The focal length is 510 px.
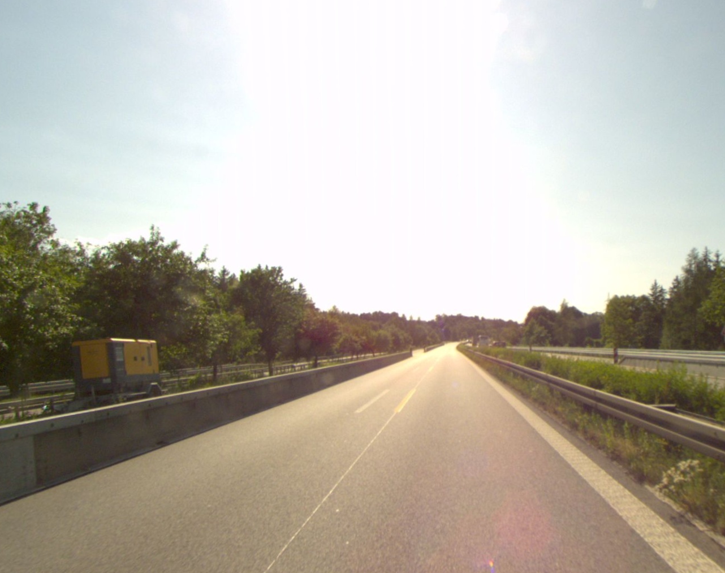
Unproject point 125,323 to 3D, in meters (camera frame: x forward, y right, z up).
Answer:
(21.09, -8.59, -1.52)

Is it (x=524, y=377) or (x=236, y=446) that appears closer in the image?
(x=236, y=446)

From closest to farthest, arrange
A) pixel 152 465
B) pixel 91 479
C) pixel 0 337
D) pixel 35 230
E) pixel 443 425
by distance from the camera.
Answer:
pixel 91 479
pixel 152 465
pixel 443 425
pixel 0 337
pixel 35 230

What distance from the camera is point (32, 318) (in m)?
15.0

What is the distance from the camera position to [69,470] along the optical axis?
22.4ft

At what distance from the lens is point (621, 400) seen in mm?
7438

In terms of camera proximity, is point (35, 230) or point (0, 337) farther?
point (35, 230)

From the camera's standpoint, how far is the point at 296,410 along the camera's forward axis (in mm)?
13780

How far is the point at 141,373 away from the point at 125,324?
584cm

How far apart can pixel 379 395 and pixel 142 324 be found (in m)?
9.45

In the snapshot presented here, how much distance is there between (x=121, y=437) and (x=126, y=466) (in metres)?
0.41

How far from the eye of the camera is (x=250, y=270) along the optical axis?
1495 inches

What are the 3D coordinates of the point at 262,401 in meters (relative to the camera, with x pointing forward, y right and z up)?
(13.37, -2.40, -2.95)

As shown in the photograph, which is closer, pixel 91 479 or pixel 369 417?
pixel 91 479

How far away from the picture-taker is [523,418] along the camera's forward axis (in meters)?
10.1

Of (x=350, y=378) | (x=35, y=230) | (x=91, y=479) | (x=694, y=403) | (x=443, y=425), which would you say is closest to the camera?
(x=694, y=403)

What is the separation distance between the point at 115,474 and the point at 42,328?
8765 mm

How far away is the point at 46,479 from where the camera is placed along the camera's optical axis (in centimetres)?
647

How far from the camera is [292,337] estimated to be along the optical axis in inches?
1602

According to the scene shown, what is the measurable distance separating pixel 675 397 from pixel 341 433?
5.88m

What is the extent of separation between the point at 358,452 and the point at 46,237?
145 ft

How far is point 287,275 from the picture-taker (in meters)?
40.4

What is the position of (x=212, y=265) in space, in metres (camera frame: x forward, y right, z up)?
(22.23, -5.72, 0.73)
